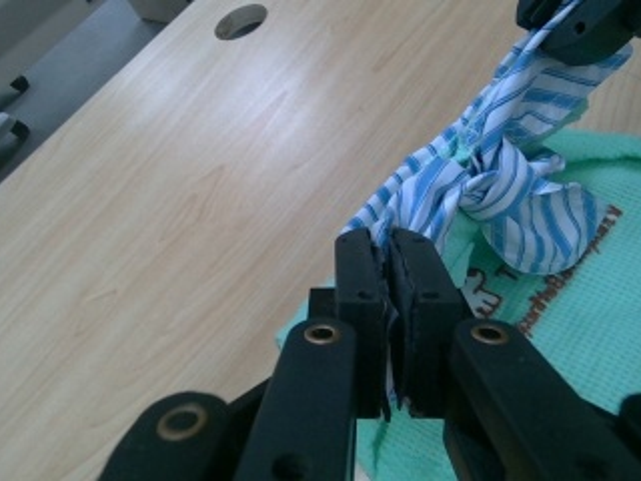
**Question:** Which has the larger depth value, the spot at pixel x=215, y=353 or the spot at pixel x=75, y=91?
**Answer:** The spot at pixel x=75, y=91.

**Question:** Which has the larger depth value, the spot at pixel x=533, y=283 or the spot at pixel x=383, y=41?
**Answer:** The spot at pixel x=383, y=41.

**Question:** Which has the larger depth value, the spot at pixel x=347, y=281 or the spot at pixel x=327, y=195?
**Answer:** The spot at pixel x=327, y=195.

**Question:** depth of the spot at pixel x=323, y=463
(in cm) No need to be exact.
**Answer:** Approximately 5 centimeters.

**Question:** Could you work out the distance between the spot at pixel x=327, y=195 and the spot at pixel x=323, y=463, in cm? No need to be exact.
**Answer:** Approximately 20 centimeters.

